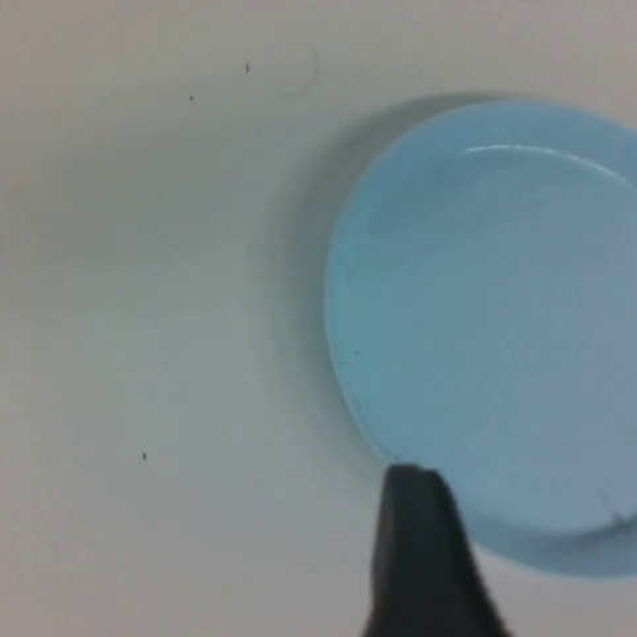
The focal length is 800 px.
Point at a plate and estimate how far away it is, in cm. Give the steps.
Pixel: (518, 307)
Endpoints: (506, 101), (506, 555)
Size in the image = 555 − 101 = 454 px
Physical size ≈ 18.2 cm
Depth = focal length × physical size / size in the image = 800 × 18.2 / 454 = 32.1 cm
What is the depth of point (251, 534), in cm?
26.8
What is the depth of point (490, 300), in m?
0.315
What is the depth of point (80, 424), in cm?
27.3
